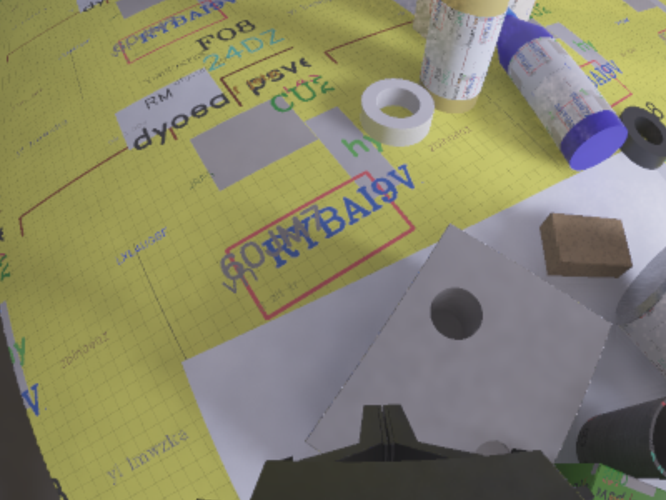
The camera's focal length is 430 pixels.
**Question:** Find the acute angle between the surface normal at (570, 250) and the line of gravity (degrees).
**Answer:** 0°

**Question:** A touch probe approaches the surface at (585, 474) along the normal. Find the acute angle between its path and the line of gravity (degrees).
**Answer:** 89°

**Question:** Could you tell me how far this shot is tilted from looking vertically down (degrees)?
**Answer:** 26°

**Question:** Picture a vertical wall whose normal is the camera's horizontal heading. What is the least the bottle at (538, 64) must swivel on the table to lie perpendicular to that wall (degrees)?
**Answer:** 13°

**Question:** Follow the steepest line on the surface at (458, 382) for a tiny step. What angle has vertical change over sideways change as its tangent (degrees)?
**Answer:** 0°

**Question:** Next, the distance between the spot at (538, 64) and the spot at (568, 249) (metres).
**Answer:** 0.147 m

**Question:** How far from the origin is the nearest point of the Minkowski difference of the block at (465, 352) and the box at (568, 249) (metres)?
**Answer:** 0.038 m

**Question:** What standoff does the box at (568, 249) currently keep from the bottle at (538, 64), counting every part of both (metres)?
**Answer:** 0.047 m

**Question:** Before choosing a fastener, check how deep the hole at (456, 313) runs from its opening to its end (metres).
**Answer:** 0.034 m

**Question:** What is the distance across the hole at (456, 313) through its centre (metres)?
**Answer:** 0.025 m

